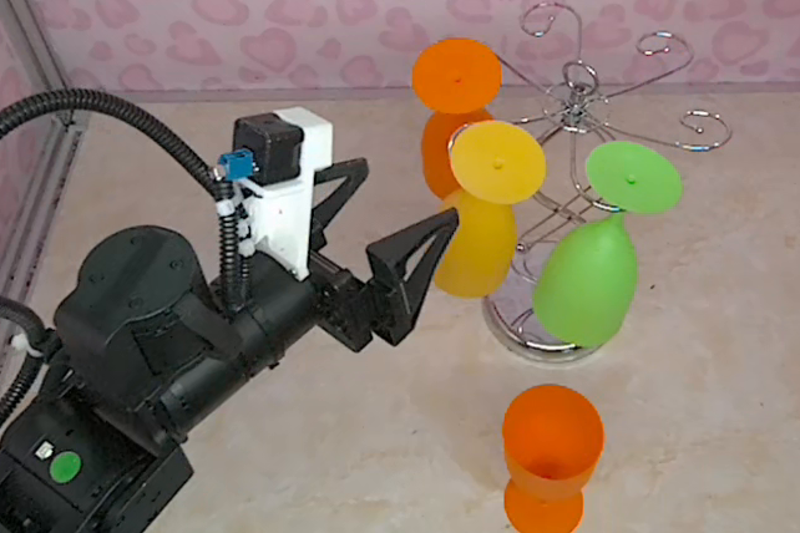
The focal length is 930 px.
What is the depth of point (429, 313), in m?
1.02
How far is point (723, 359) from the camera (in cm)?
98.7
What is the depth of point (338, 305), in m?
0.53
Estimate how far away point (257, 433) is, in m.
0.93
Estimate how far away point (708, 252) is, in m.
1.07
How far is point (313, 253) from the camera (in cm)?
52.6
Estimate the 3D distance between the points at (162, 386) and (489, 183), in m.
0.30
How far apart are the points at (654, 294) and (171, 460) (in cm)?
66.6
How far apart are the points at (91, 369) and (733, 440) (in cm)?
67.7
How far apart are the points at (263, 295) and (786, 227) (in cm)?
75.6
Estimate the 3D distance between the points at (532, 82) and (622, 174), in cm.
13.5
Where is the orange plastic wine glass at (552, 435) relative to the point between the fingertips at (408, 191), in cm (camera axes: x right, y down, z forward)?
11.0, 20.4, 15.7
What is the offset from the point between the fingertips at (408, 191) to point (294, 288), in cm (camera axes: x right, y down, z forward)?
-6.1, 5.4, -7.6
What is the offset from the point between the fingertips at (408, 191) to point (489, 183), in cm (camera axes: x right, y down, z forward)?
5.6, -0.4, 9.8
